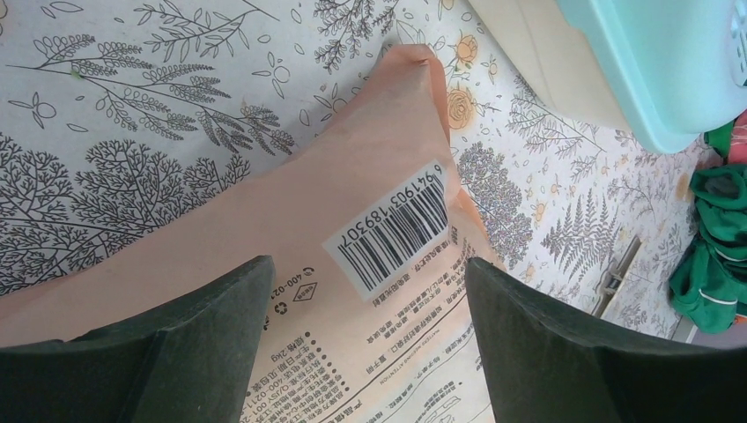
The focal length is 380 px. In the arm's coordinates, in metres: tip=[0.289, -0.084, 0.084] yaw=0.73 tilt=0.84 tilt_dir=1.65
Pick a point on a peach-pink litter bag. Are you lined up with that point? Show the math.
Peach-pink litter bag: at (361, 218)
Going straight down, the gripper lands at: (353, 254)
Gap right in the image ≈ 0.007 m
Gap up in the image ≈ 0.014 m
Image right, in the arm's axes = (cos(yaw), sin(yaw)) = (cos(0.73), sin(0.73)) = (0.745, 0.667)
Image up, in the arm's axes = (-sin(yaw), cos(yaw)) = (-0.667, 0.745)
Move = gap right × image right + gap up × image up = 0.007 × (0.745, 0.667) + 0.014 × (-0.667, 0.745) = (-0.004, 0.015) m
New position = tip + move = (0.289, -0.084) + (-0.004, 0.015) = (0.285, -0.069) m
Length of the move = √((-0.004)² + 0.015²) = 0.016 m
Lined up (within 0.02 m)? 0.016 < 0.02, so yes
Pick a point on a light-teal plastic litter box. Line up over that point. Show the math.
Light-teal plastic litter box: at (631, 63)
Going straight down, the gripper lands at: (353, 254)
Gap right in the image ≈ 0.148 m
Gap up in the image ≈ 0.084 m
Image right, in the arm's axes = (cos(yaw), sin(yaw)) = (cos(0.73), sin(0.73)) = (0.745, 0.667)
Image up, in the arm's axes = (-sin(yaw), cos(yaw)) = (-0.667, 0.745)
Move = gap right × image right + gap up × image up = 0.148 × (0.745, 0.667) + 0.084 × (-0.667, 0.745) = (0.054, 0.161) m
New position = tip + move = (0.289, -0.084) + (0.054, 0.161) = (0.343, 0.077) m
Length of the move = √(0.054² + 0.161²) = 0.170 m
Lined up before moving (within 0.02 m)? 0.170 ≥ 0.02, so no
